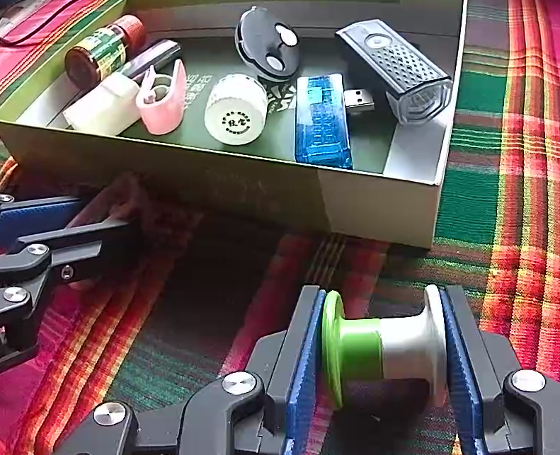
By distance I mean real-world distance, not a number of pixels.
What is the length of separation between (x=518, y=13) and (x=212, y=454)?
0.30m

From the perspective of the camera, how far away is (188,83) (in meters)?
0.24

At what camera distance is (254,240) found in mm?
166

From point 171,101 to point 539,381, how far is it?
0.20m

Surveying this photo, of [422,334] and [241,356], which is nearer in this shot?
[422,334]

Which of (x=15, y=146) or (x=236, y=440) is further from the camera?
(x=15, y=146)

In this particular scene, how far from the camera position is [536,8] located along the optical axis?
0.24 m

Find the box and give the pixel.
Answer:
[380,205]

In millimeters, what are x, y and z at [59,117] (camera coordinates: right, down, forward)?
(-148, -66, 253)

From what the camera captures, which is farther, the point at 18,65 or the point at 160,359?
the point at 18,65

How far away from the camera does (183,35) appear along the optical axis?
28.2cm

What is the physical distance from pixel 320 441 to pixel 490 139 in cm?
14.2

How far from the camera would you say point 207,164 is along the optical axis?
0.15 meters

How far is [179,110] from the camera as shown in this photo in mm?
213

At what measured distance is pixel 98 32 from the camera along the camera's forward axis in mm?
249

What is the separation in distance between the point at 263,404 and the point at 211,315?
75mm

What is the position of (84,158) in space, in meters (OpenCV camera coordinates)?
(-0.092, -0.029, 0.186)

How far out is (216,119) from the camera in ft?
0.61
